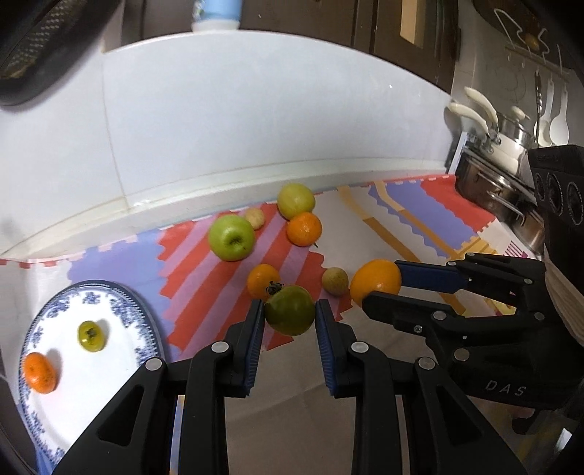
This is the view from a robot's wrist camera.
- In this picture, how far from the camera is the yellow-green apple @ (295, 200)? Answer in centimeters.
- Roughly 27.4 cm from the viewpoint.
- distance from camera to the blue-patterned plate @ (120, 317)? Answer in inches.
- Somewhere near 6.3 in.
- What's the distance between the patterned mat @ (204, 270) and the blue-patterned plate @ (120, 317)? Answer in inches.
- My estimate is 4.1 in.
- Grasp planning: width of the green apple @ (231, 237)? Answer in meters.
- Best guess: 0.049 m.
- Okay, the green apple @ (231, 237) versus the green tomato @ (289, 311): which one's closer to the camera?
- Should be the green tomato.
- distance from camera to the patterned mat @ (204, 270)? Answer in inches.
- That's 8.9 in.
